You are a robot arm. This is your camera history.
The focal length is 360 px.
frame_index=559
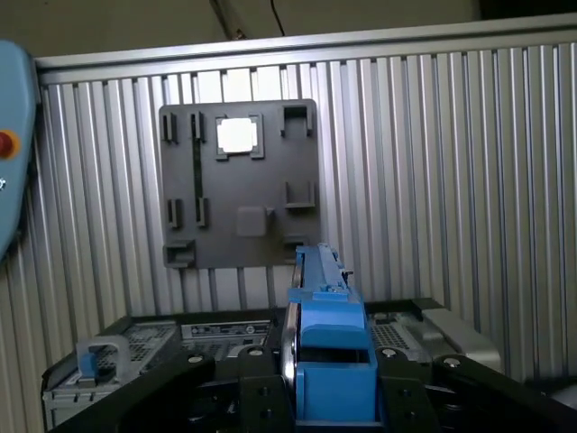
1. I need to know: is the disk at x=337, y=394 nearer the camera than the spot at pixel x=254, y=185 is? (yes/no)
yes
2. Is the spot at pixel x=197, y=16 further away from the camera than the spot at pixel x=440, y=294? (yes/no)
yes
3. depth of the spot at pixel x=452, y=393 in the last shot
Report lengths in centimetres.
10.6 cm
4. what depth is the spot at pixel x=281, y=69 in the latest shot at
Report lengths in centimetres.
46.6 cm
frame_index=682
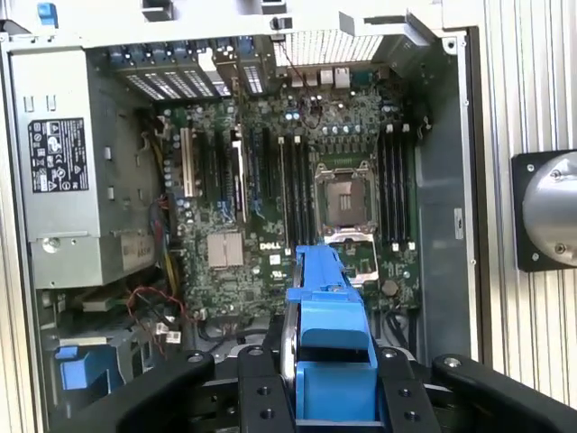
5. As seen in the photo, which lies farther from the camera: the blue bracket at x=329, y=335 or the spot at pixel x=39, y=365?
the spot at pixel x=39, y=365
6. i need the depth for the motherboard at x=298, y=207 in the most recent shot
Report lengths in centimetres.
46.0 cm
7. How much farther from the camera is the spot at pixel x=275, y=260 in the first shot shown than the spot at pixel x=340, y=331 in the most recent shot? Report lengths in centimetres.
36.7 cm
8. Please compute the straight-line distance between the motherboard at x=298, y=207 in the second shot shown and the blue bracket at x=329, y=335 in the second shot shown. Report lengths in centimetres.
35.9 cm
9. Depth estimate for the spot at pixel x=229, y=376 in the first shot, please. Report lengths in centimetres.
10.8 cm
